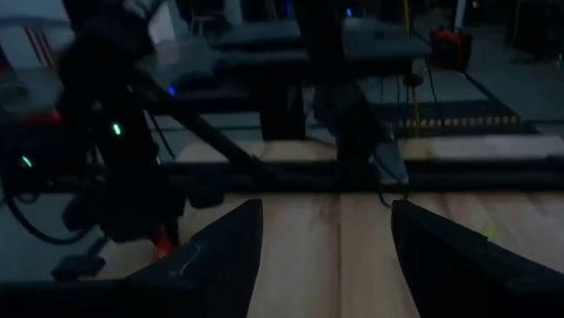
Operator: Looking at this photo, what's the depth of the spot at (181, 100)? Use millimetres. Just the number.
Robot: 822
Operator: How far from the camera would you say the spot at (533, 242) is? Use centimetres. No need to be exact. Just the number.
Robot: 40
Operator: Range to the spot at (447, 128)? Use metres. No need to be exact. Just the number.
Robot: 2.40
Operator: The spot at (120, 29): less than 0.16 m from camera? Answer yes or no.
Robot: no
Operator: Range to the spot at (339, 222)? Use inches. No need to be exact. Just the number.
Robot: 18
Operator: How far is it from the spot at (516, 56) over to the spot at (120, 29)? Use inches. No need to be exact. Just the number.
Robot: 186
